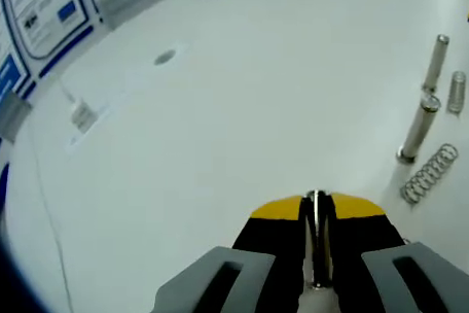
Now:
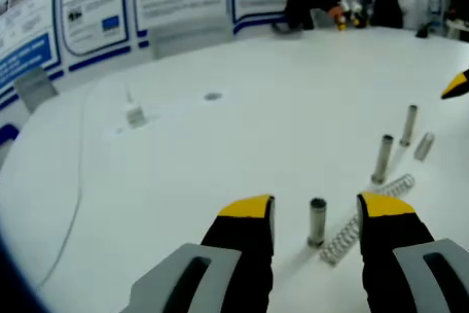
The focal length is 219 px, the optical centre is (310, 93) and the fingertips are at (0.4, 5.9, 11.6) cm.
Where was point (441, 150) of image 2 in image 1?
out of view
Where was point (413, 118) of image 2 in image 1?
[443, 55]
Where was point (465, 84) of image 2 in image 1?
out of view
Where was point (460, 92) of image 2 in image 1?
out of view
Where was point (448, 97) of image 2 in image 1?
out of view
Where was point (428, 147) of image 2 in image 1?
[462, 93]
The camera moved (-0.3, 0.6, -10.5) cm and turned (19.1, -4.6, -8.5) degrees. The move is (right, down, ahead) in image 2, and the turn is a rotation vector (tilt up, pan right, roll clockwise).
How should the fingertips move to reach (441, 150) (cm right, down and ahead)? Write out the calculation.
Same point in image 1: out of view, so can't triangulate
Depth ≈ 25.8 cm
Right of the camera ≈ 18.3 cm
Down from the camera ≈ 7.9 cm
From the fingertips = (right, down, depth) - fingertips = (18.3, 7.9, 25.8) - (0.4, 5.9, 11.6) = (17.9, 2.0, 14.2) cm
Between the fingers? no
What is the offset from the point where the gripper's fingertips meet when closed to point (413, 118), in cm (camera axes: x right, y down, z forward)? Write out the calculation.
Same point in image 1: (443, 55)
Lens distortion: too large to triangulate
Depth ≈ 25.9 cm
Right of the camera ≈ 13.4 cm
Down from the camera ≈ 3.2 cm
From the fingertips = (right, down, depth) - fingertips = (13.4, 3.2, 25.9) - (0.4, 5.9, 11.6) = (13.0, -2.7, 14.3) cm
Between the fingers? no
